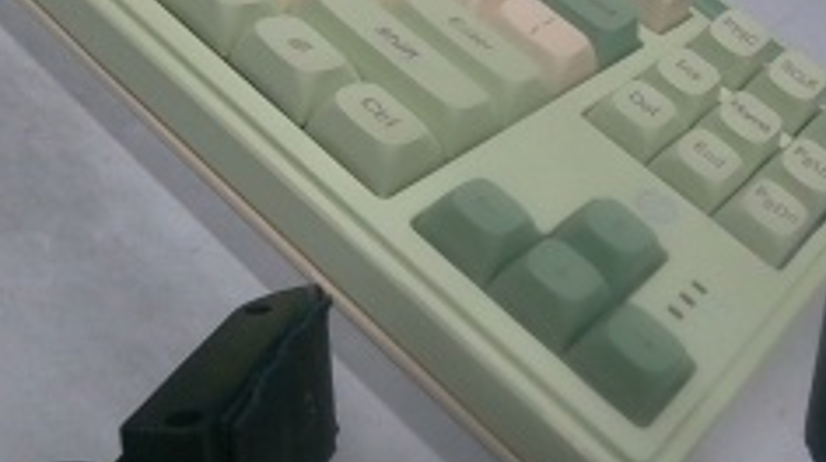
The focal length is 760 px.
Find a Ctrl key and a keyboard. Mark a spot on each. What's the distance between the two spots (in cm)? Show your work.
Ctrl key: at (369, 127), depth ≈ 14.6 cm
Keyboard: at (568, 176), depth ≈ 16.4 cm
Offset in the image plane ≈ 4.0 cm
Depth offset = 16.4 − 14.6 = 1.8 cm
Total distance = √(offset in the image plane² + depth offset²) = √(4.0² + 1.8²) = 4.4 cm
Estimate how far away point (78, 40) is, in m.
0.165
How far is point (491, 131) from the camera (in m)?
0.166
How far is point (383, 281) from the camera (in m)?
0.141
